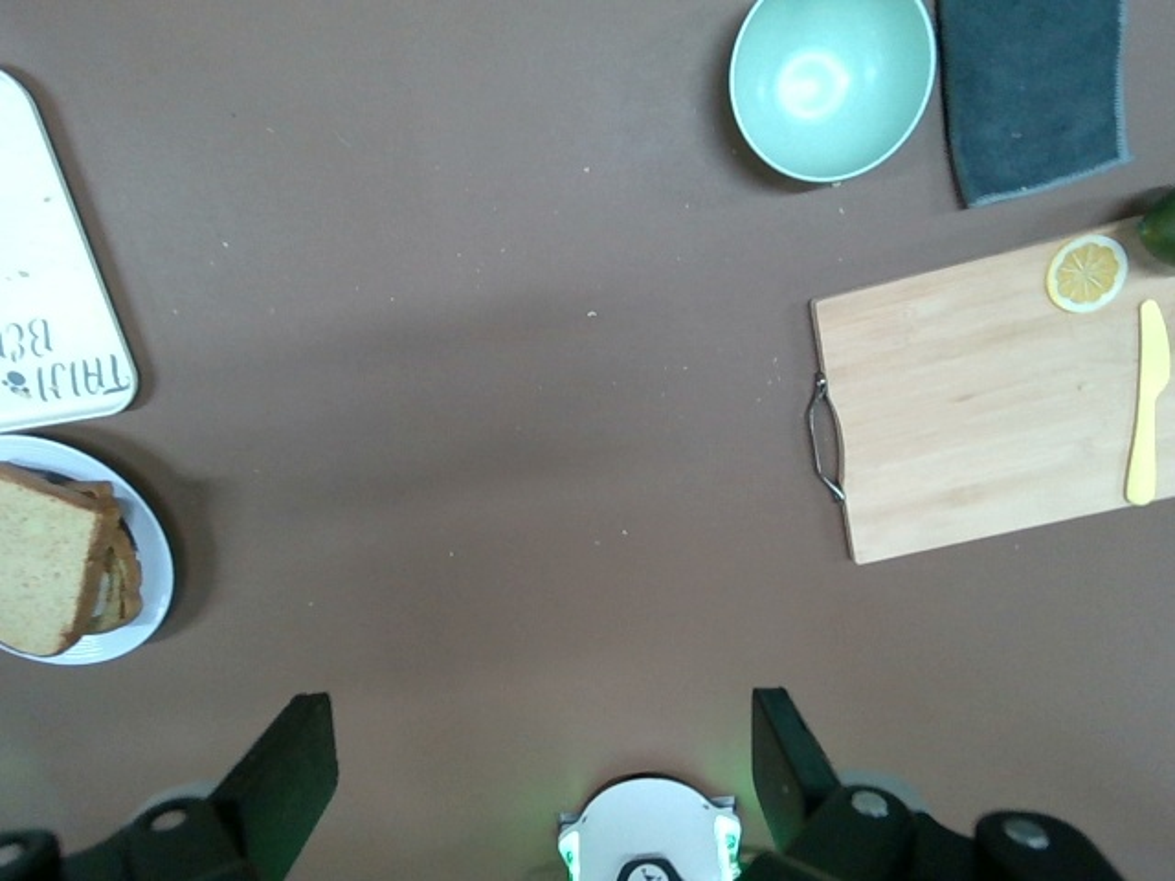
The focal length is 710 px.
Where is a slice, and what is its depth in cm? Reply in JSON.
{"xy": [55, 531], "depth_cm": 56.2}
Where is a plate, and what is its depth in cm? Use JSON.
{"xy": [39, 454], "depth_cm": 58.6}
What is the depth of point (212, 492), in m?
0.623
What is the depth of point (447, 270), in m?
0.556
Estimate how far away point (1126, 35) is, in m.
0.496
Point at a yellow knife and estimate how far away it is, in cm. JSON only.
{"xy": [1148, 353], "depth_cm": 56.1}
